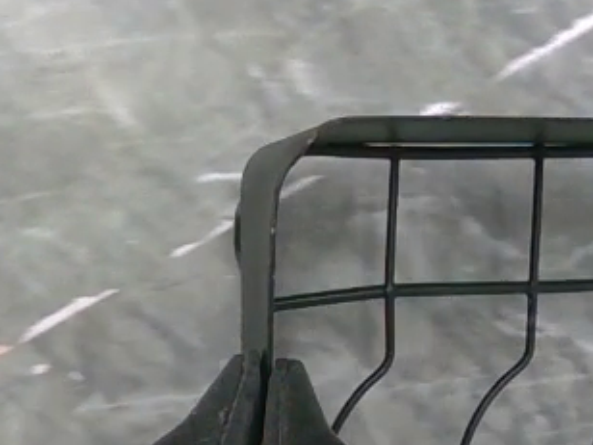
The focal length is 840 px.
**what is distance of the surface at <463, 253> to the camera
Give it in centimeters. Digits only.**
22.0

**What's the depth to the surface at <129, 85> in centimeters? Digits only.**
20.1

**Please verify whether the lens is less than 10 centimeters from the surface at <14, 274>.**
No

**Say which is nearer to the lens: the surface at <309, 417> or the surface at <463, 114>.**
surface at <309, 417>

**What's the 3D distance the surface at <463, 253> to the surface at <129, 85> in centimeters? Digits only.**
9.5

